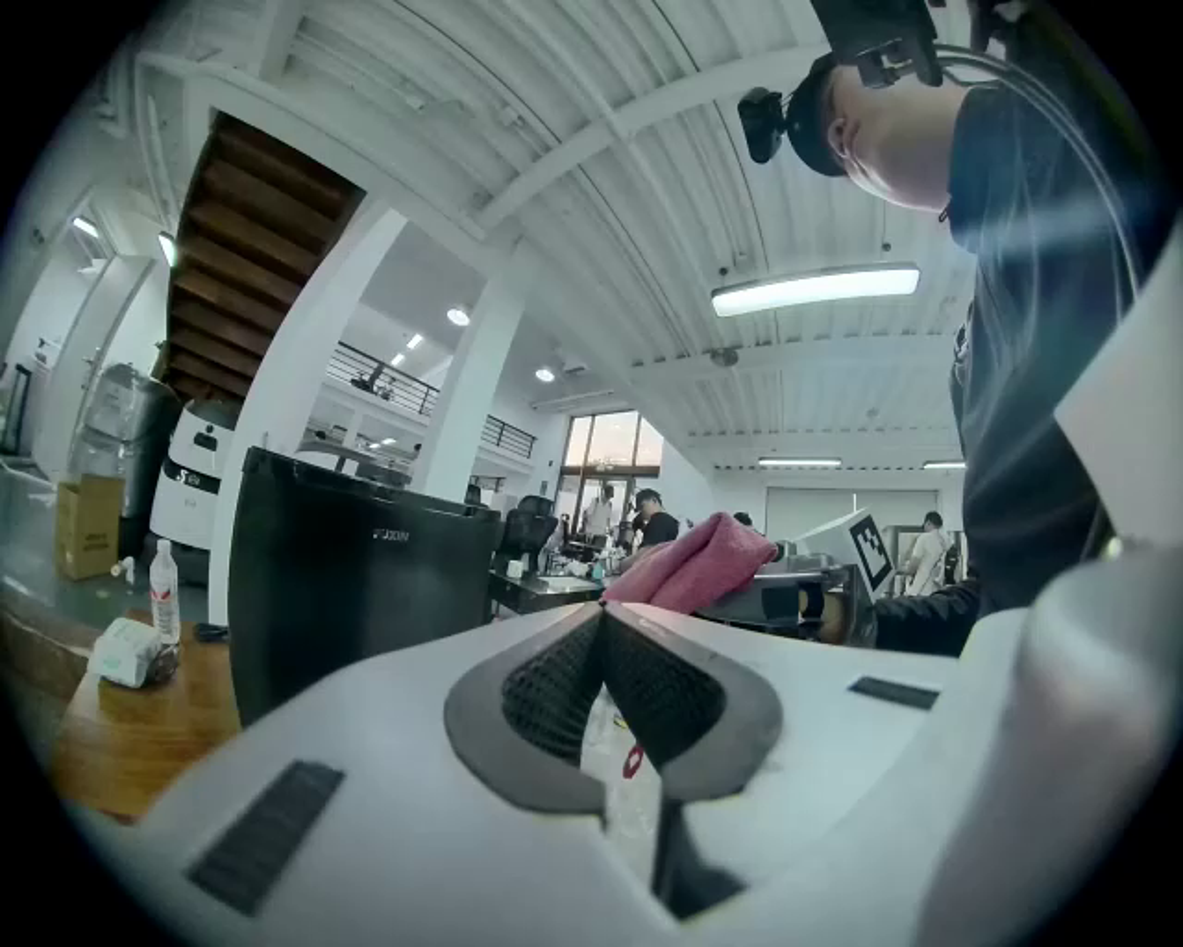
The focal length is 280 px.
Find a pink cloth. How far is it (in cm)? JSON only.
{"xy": [721, 553], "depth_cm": 15.3}
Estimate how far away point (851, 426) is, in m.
2.914
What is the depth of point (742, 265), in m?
1.456
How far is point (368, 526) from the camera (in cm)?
32.7
